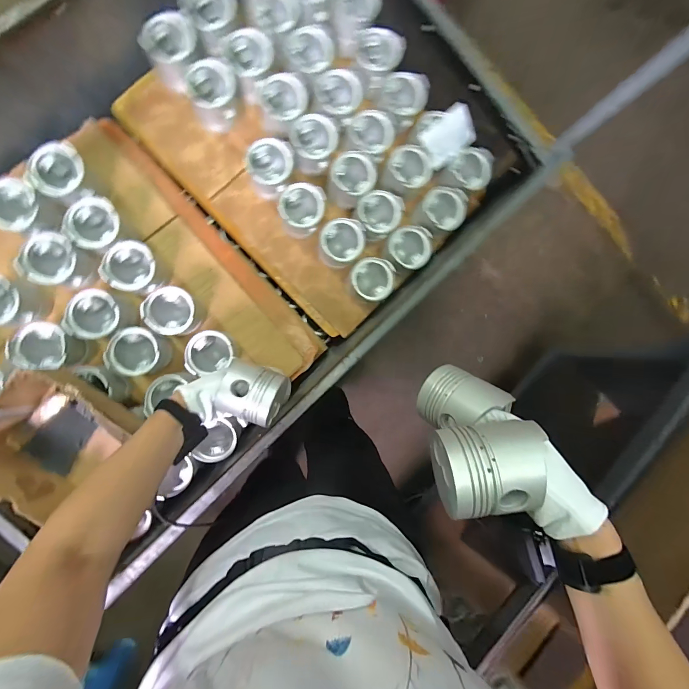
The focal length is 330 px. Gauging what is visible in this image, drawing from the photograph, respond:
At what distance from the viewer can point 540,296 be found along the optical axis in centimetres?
130.3

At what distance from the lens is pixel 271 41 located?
1.984ft

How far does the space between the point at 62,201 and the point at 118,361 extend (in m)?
0.307

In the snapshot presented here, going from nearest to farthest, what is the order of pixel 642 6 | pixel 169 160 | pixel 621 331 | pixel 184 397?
pixel 184 397
pixel 169 160
pixel 621 331
pixel 642 6

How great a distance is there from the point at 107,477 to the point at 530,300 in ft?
4.638

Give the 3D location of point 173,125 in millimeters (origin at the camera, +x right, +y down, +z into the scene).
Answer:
(-342, -437, 655)

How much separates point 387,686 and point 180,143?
0.835m

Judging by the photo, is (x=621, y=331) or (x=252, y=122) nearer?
(x=252, y=122)

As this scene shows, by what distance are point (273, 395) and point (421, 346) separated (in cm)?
90.8

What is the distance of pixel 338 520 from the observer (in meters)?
0.412

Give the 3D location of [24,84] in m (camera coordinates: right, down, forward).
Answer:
(-0.549, -0.445, 0.564)

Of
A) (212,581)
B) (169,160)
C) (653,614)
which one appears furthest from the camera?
(169,160)

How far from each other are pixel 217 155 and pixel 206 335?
0.373 m

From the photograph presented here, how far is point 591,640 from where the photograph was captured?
0.311 meters

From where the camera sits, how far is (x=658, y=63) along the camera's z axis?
0.540 metres

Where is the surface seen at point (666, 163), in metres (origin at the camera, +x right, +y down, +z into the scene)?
(1.402, -0.787, 1.430)

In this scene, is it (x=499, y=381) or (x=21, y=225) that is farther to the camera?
(x=499, y=381)

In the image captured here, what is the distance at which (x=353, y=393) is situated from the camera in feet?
4.029

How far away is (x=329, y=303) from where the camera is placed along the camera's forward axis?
0.736 meters

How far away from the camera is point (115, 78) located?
64.8cm

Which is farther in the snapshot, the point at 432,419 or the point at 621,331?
the point at 621,331

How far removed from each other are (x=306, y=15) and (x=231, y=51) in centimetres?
17.2

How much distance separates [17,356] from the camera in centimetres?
55.2
